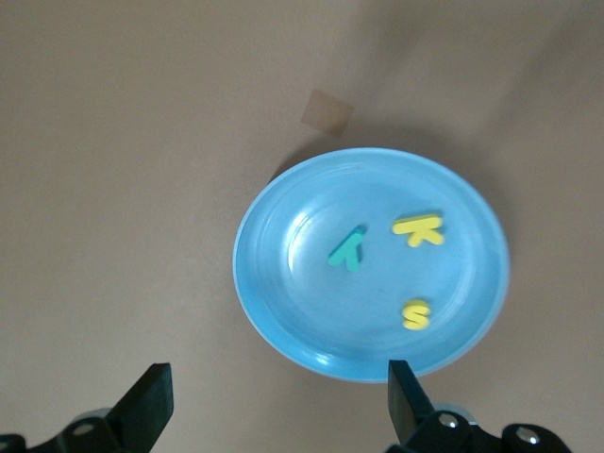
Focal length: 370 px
**Question:** Is the distance from the camera to the spot at (576, 358) greater than the distance to the spot at (459, 234)?
**Answer:** yep

**Question:** Please report the distance between the lens and the spot at (419, 237). A rough figure will do.
**Answer:** The spot at (419, 237) appears at a camera distance of 260 mm.

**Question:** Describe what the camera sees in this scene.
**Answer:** A round blue plate sits on a plain beige surface with three small letter shapes on it, two yellow and one teal. A small tan square patch is on the surface just beyond the plate. Two black gripper fingers reach in from the bottom of the view.

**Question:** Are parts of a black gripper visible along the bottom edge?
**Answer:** Yes, they are.

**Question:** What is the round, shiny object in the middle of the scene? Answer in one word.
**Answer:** Plate

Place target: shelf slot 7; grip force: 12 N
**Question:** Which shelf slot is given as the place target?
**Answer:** The place target is shelf slot 7.

